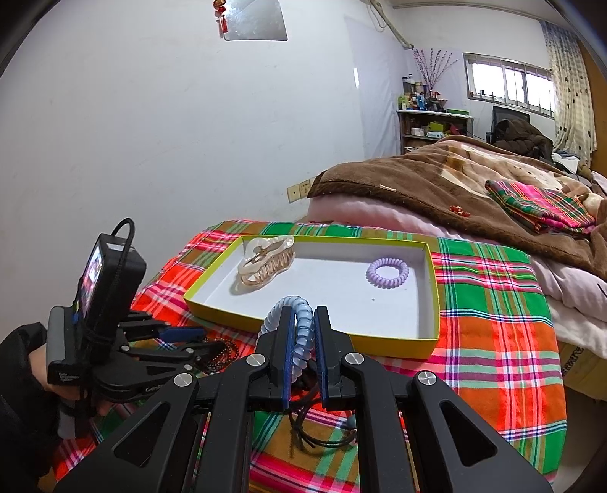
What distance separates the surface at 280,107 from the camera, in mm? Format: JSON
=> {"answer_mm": 1077}
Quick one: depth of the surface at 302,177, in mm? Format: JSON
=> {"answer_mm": 1335}
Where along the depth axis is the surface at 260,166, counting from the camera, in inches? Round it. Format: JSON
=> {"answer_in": 44}
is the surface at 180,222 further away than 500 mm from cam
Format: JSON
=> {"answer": true}
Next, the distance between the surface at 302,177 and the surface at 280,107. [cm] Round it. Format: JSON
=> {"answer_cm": 43}
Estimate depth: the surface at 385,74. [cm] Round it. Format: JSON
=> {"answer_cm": 162}
